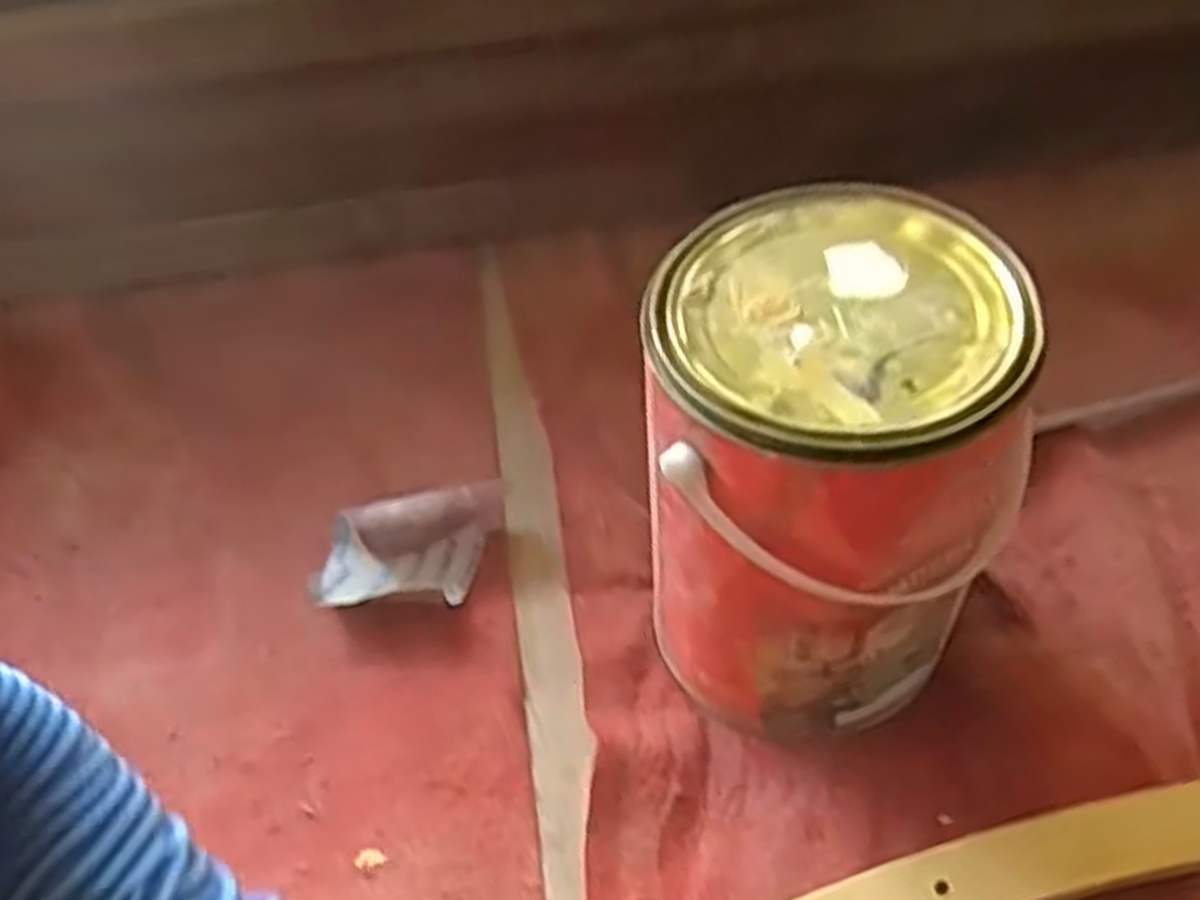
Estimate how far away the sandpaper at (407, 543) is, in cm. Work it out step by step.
Endpoints: (333, 528), (503, 525)
Real span ~ 10.9 cm
Apparent span = sqrt((503 - 333)**2 + (528 - 525)**2) = 170 px
Focal length ~ 1100 px
Depth = focal length * real span / apparent span = 1100 * 10.9 / 170 = 70.5 cm
